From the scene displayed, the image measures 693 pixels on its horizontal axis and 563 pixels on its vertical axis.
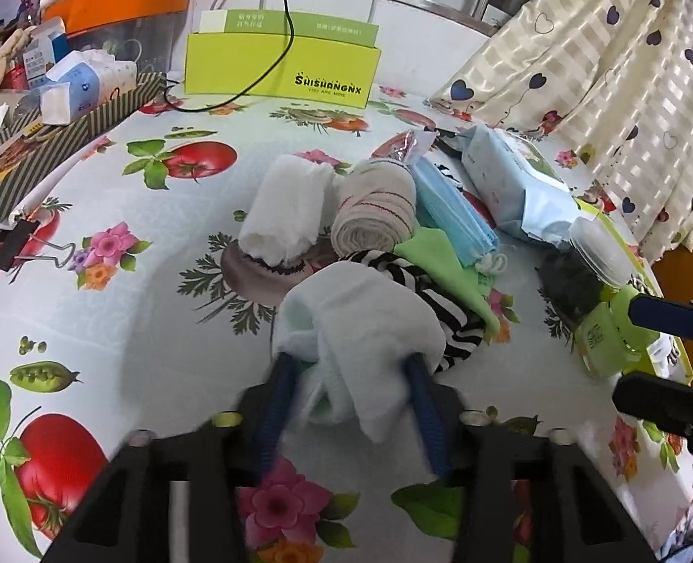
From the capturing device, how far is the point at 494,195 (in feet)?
0.821

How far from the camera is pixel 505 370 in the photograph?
156mm

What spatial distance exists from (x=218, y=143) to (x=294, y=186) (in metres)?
0.127

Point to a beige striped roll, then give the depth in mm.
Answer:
[374, 211], 150 mm

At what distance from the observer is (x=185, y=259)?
15.7cm

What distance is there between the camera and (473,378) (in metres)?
0.149

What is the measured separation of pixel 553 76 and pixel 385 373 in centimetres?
66.5

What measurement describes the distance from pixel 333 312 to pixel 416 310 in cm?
3.1

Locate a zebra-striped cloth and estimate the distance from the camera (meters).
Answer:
(443, 305), 0.137 meters

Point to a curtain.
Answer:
(621, 75)

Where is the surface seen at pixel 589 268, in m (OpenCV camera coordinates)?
(0.179, -0.010, 0.172)

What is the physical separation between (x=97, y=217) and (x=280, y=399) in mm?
192

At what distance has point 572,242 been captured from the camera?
0.605 feet

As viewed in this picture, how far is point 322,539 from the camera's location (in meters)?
0.086

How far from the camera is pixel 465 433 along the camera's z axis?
0.070 meters

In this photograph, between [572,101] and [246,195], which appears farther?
[572,101]

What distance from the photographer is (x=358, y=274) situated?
4.47 inches

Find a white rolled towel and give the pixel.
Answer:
(282, 209)

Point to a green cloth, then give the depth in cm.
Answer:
(440,261), 15.3 cm

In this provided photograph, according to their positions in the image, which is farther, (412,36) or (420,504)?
(412,36)

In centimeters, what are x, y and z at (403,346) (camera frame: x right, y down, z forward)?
(2.0, 2.3, 10.5)

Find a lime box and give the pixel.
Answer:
(282, 68)

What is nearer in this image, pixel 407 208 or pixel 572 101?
pixel 407 208
